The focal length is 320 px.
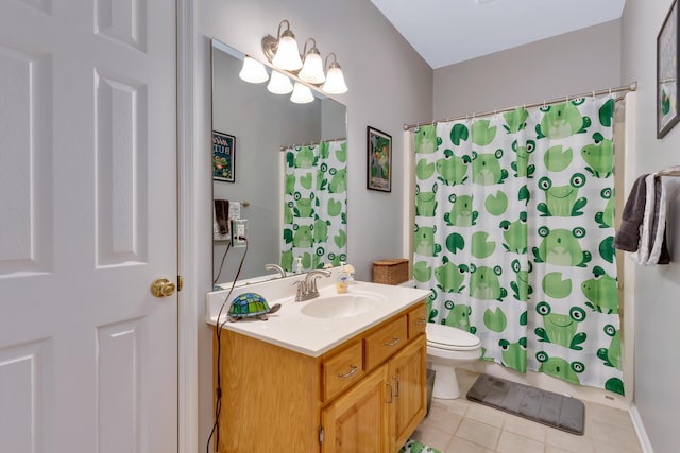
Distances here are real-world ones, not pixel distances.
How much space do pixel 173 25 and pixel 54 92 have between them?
1.59 feet

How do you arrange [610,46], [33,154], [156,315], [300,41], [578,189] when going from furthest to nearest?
[610,46] > [578,189] > [300,41] > [156,315] > [33,154]

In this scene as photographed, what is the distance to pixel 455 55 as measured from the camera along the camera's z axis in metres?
2.95

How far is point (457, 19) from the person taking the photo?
2416mm

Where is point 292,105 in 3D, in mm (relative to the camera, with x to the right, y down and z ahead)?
(-242, -620, 1653)

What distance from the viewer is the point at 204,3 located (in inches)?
48.4

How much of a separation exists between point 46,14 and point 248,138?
0.71 metres

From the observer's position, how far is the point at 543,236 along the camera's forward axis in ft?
7.12

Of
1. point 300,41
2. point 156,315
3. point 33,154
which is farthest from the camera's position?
point 300,41

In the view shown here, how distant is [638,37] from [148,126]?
2612mm

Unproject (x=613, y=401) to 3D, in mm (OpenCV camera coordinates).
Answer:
(1719, 1102, 2029)

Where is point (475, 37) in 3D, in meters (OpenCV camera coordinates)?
(1.11, -1.55, 2.65)

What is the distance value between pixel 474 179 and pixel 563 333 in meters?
1.19

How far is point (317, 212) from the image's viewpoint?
6.05 ft

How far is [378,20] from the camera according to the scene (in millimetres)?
2316

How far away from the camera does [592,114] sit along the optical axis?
2.01 meters

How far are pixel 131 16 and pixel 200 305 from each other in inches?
40.1

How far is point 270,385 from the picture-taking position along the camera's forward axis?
1.10m

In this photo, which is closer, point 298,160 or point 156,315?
point 156,315

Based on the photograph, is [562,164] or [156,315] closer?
[156,315]

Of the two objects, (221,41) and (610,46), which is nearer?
(221,41)

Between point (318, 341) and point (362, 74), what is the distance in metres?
1.79

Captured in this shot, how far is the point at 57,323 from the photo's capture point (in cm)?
91
